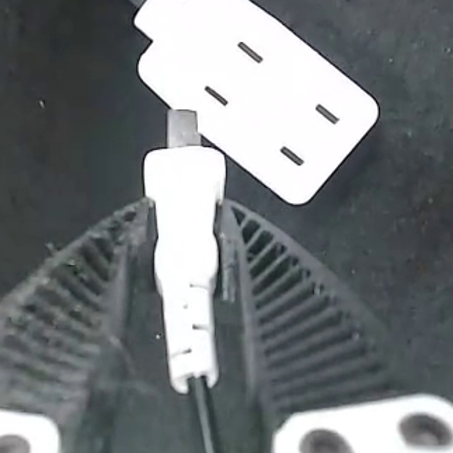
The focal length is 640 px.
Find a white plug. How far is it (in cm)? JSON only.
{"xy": [271, 101], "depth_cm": 13.5}
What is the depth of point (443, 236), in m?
0.158
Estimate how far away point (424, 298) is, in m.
0.161
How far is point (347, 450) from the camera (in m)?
0.073
